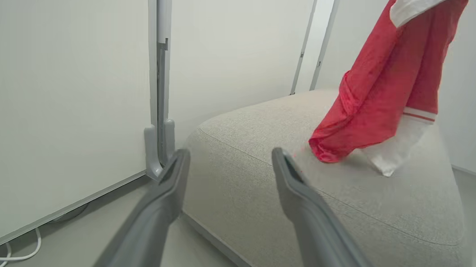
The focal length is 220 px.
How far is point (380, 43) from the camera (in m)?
0.283
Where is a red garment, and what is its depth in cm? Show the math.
Pixel: (390, 82)
Edge pixels: (358, 55), (437, 98)
Size in the image = √((437 - 358)² + (98 - 55)²) = 90 px
True size ≈ 12.7 cm
Depth = focal length × true size / size in the image = 220 × 12.7 / 90 = 31.0 cm
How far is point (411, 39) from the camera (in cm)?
27.4
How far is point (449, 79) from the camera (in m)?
1.050
